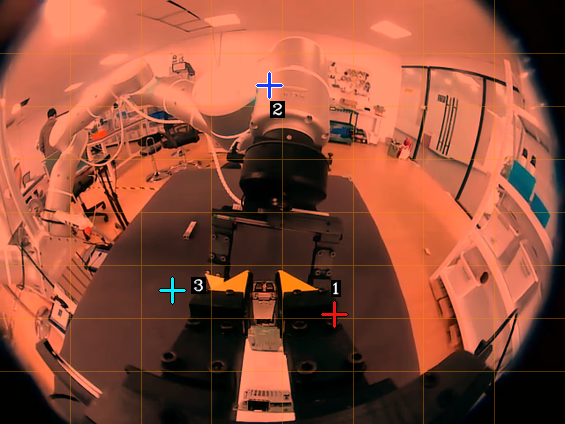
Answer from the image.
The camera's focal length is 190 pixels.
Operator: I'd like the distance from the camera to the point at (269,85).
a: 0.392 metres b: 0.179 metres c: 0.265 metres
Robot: b
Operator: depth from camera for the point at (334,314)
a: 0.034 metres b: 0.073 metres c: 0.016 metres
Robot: b
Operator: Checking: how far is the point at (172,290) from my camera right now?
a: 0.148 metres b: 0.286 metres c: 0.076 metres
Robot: b
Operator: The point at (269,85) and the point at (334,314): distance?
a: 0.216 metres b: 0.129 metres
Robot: a
